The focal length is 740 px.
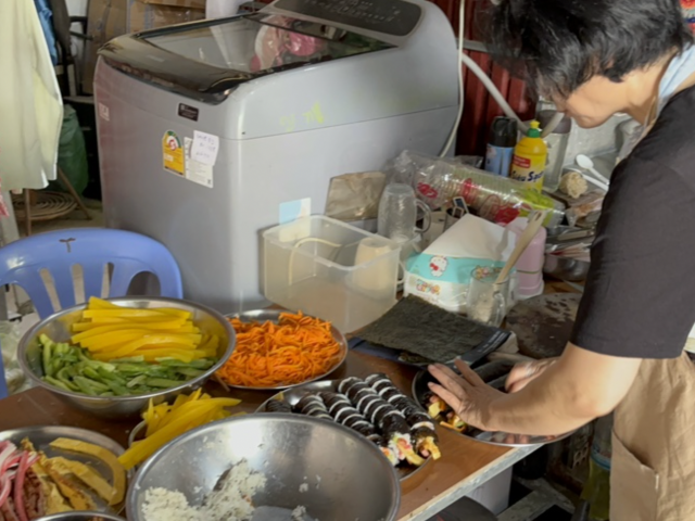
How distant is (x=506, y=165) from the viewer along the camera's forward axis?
181 cm

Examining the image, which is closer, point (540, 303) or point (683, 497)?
point (683, 497)

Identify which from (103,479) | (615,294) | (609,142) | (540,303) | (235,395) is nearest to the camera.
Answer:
(615,294)

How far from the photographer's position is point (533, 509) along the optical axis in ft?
6.27

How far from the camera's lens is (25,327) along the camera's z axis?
2.77m

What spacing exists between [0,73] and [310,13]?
1.27m

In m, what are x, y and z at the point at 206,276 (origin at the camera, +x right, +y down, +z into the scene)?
(-0.30, 0.03, 1.60)

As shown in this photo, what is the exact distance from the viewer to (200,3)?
3451 mm

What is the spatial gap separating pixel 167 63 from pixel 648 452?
1.18 m

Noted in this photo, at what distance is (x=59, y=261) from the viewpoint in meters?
1.65

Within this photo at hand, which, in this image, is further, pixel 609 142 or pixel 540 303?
pixel 609 142

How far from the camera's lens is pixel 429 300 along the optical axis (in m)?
1.48

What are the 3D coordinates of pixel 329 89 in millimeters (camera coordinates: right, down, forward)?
(-36, -347, 1509)

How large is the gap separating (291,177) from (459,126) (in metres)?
0.65

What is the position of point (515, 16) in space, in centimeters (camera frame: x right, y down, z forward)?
(19, -28, 85)

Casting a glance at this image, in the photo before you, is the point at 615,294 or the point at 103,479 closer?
the point at 615,294

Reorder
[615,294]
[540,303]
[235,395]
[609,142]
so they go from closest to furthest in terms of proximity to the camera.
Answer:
1. [615,294]
2. [235,395]
3. [540,303]
4. [609,142]

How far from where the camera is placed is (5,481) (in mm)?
982

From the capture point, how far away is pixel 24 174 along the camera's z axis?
8.70ft

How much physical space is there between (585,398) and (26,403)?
87cm

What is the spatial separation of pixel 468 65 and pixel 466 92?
11 centimetres

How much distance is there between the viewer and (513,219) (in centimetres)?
162

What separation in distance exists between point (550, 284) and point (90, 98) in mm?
3429
